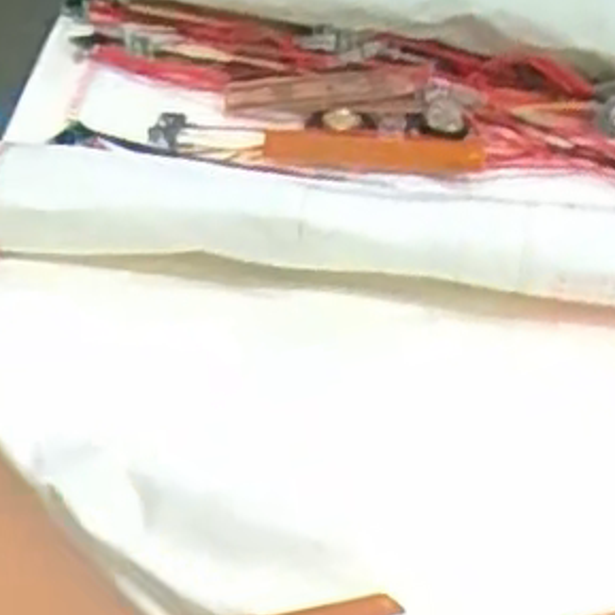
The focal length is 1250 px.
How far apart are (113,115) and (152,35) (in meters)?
0.04

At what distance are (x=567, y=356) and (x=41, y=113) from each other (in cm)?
24.4

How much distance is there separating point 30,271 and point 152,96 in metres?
0.11

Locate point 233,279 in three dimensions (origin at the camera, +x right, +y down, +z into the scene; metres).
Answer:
(-0.024, -0.009, 0.408)

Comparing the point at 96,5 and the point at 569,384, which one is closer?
the point at 569,384

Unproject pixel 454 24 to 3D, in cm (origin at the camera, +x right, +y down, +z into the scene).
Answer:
(5.6, -10.7, 48.2)

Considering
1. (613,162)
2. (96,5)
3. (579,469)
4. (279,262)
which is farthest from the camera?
(96,5)

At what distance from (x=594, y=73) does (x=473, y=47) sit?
0.05m

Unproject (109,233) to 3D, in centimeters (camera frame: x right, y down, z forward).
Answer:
(-6.3, -2.4, 40.8)

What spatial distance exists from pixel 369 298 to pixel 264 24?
15.7cm

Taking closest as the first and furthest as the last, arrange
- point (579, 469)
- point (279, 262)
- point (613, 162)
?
point (579, 469) < point (279, 262) < point (613, 162)

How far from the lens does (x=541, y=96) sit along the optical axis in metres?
0.47

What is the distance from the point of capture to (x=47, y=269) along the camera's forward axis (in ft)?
1.38

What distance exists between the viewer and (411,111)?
0.48 metres

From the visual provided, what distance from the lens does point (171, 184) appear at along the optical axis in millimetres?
401

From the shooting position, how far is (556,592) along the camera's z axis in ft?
1.09

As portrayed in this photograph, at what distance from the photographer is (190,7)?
20.35 inches

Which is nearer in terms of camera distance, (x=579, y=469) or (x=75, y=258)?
(x=579, y=469)

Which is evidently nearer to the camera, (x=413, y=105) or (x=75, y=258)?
(x=75, y=258)

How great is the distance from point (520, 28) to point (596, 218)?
12.9 cm

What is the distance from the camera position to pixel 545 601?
0.33m

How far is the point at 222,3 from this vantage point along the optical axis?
0.52 m

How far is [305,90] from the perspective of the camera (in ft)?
1.59
